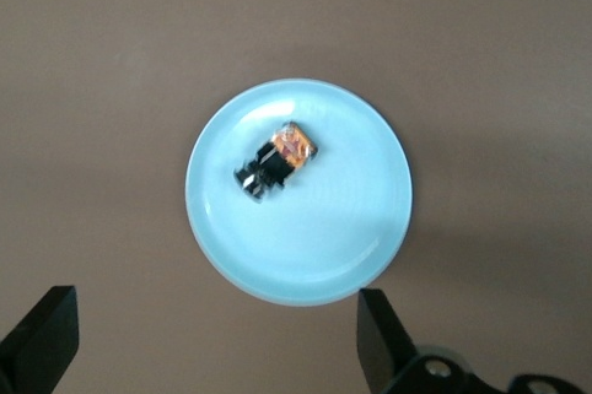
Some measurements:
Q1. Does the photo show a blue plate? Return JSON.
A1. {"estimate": true}

